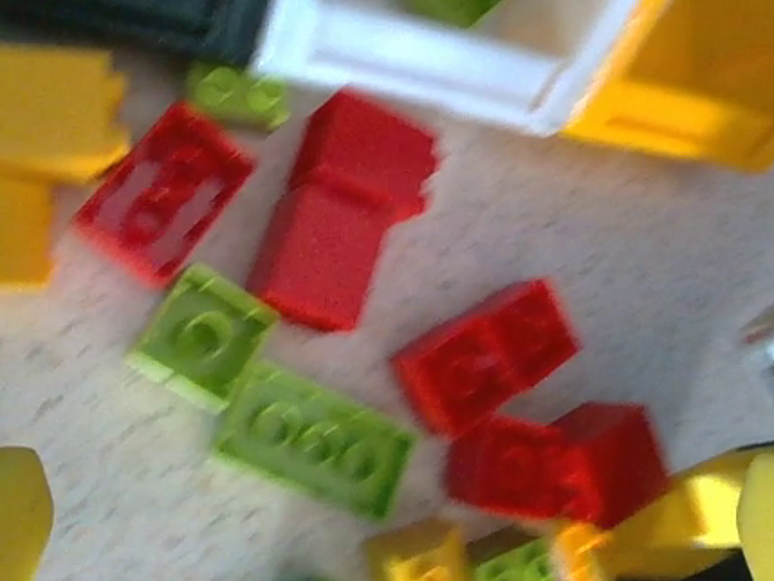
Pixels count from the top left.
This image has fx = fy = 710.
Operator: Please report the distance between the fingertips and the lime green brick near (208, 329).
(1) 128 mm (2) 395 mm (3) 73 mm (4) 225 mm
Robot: 1
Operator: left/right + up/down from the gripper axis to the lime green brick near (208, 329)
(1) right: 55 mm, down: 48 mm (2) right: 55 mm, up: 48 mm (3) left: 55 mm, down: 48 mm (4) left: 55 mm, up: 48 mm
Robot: 3
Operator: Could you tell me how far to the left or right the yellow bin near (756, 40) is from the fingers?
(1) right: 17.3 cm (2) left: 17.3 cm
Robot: 1
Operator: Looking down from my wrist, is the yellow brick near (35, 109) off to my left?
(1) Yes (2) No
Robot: 1
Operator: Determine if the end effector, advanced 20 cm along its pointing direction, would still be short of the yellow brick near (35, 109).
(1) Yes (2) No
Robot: 2
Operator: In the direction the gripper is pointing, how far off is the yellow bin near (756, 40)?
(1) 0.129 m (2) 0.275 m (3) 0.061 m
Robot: 2
